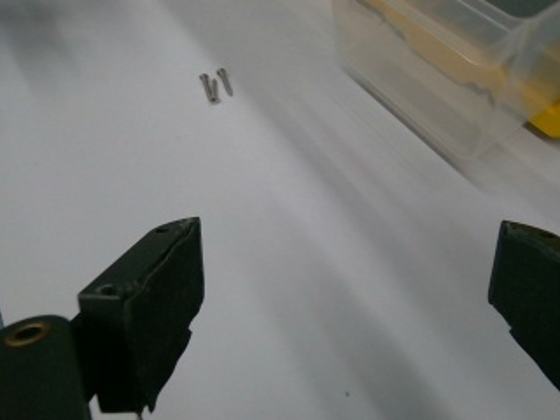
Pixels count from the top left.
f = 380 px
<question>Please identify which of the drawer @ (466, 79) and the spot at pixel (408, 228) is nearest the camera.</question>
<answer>The drawer @ (466, 79).</answer>
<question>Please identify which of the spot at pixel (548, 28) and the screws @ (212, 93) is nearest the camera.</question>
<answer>The spot at pixel (548, 28).</answer>
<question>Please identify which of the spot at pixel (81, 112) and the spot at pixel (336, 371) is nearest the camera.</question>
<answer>The spot at pixel (336, 371).</answer>
